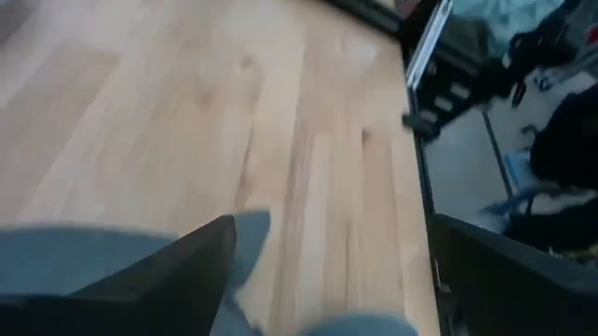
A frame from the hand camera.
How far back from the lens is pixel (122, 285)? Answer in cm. 6.1 centimeters
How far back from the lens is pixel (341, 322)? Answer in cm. 26.6 centimeters
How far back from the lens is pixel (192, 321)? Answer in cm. 7.6 centimeters
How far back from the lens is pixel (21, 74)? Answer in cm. 24.9 centimeters
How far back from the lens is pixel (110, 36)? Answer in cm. 30.4 centimeters
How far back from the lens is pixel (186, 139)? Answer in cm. 28.6 centimeters
